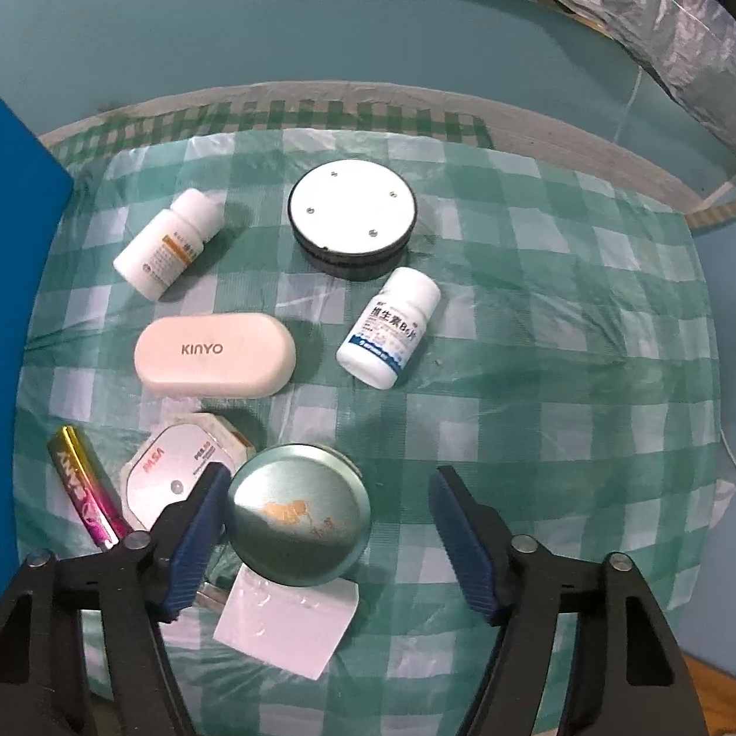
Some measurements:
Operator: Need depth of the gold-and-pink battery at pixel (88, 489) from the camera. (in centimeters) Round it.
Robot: Approximately 15 cm.
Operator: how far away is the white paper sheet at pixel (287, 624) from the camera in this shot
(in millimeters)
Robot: 122 mm or so.
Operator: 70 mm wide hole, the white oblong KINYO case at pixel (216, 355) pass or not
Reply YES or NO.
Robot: YES
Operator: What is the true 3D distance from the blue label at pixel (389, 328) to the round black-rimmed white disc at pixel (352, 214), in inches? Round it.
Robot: Estimated: 2 in.
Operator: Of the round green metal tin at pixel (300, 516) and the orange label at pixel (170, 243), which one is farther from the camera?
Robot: It would be the orange label.
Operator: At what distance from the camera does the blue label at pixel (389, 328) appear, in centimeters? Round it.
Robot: About 14 cm.
